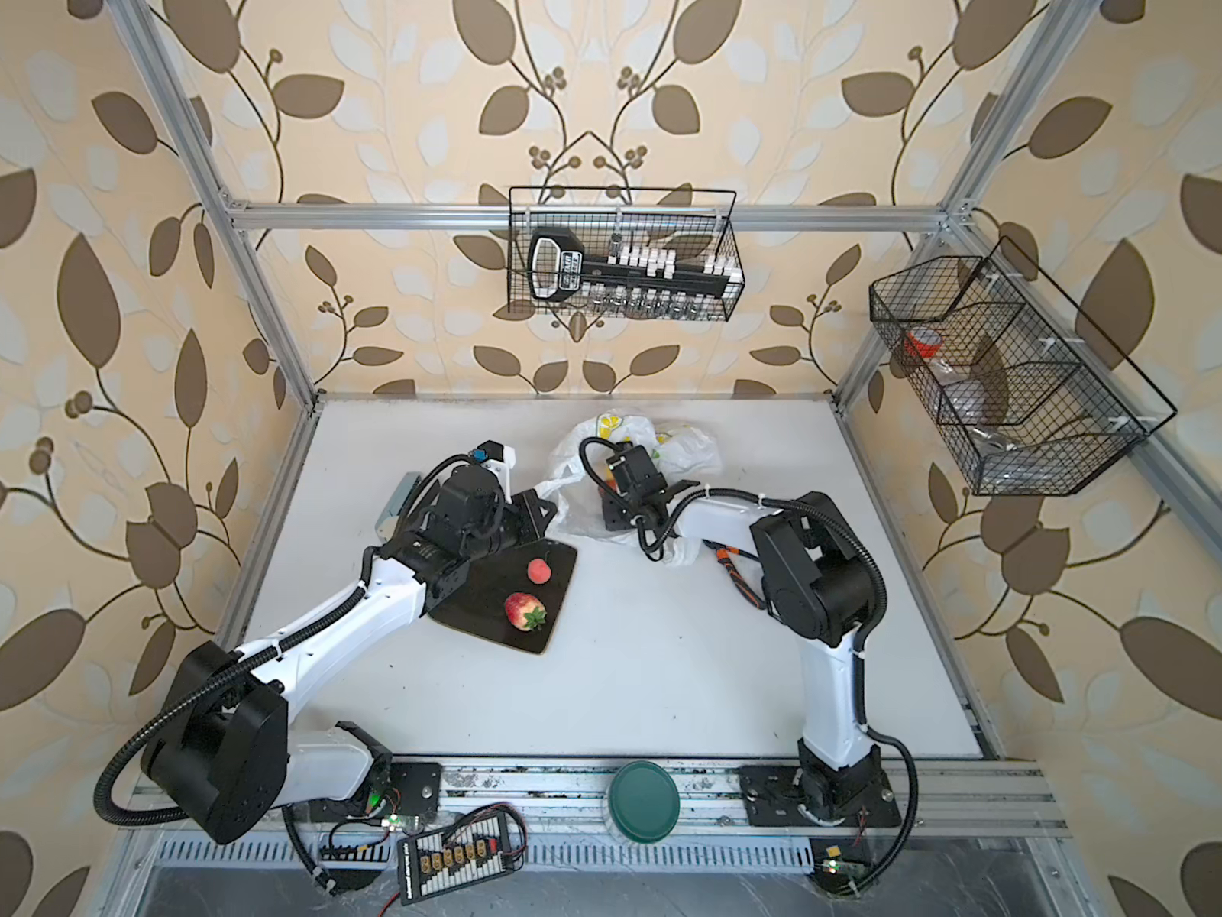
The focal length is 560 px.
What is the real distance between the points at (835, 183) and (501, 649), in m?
0.912
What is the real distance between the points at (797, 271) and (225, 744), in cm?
108.4
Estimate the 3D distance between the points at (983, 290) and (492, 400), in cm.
87.1
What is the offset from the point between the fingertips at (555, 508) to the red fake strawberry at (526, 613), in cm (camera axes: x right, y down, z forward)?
-4.3, 16.4, 4.2
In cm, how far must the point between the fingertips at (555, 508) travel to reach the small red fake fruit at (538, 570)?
15.8
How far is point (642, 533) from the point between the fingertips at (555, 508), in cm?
13.4
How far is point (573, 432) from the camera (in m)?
0.894
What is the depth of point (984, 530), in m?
0.887
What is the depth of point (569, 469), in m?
0.854
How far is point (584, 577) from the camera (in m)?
0.966
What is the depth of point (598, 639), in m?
0.897
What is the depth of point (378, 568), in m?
0.581
